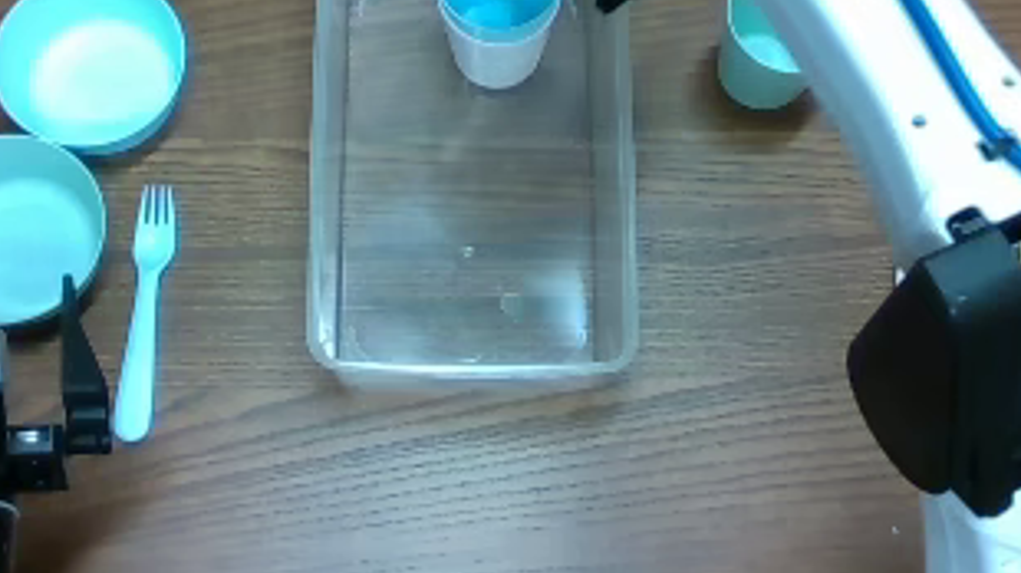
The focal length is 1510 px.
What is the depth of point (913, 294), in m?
0.497
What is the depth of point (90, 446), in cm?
75.0
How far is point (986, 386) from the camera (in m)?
0.499
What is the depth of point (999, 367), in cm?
49.4
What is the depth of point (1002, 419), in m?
0.515
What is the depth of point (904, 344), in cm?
52.0
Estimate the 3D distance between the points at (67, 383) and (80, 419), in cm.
2.4
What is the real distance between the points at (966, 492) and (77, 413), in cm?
40.1
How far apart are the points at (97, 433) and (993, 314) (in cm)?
43.2
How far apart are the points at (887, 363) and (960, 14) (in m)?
0.126
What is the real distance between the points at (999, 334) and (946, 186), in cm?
5.0
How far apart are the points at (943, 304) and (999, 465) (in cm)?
9.1
